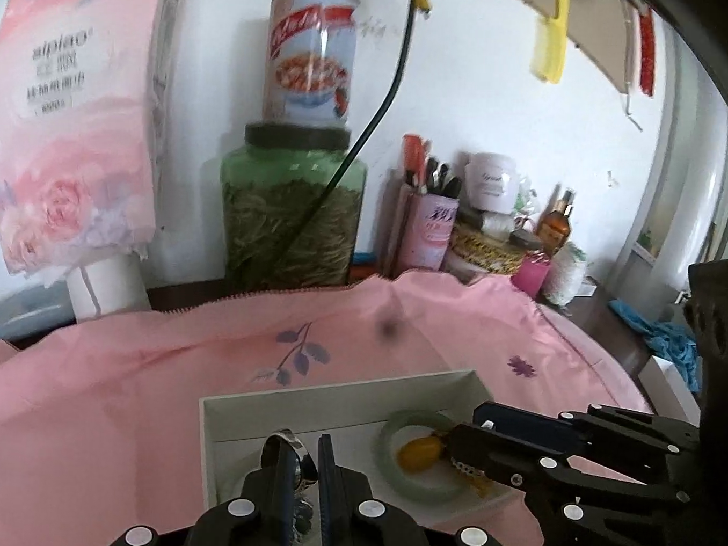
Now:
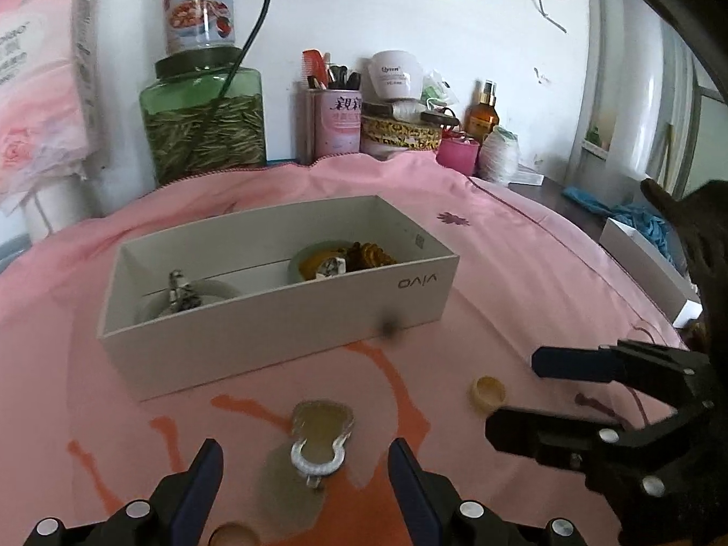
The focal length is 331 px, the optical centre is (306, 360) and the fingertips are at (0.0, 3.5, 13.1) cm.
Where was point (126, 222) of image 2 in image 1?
[195, 336]
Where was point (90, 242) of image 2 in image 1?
[150, 348]
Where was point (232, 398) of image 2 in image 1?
out of view
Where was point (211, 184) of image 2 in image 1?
[297, 305]
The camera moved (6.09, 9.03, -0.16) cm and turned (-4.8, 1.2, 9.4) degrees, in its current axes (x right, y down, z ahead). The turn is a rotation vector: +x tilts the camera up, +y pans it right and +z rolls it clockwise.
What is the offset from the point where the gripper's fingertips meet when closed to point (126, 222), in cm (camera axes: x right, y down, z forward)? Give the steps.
In image 1: (195, 336)
Lens distortion: too large to triangulate
Depth by eye ≈ 22.8 cm
Right of the camera ≈ -15.0 cm
Down from the camera ≈ -11.5 cm
From the fingertips = (right, down, depth) - fingertips = (-15.0, -11.5, 22.8) - (0.0, 3.5, 13.1) = (-15.0, -15.0, 9.7) cm
Would closing now pinch that exact spot? no
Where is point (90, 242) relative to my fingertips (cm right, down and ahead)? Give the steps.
In image 1: (150, 348)
Lens distortion: too large to triangulate
Depth by eye ≈ 22.2 cm
Right of the camera ≈ -18.2 cm
Down from the camera ≈ -9.9 cm
From the fingertips = (right, down, depth) - fingertips = (-18.2, -9.9, 22.2) - (0.0, 3.5, 13.1) = (-18.2, -13.4, 9.1) cm
Would closing now pinch that exact spot? no
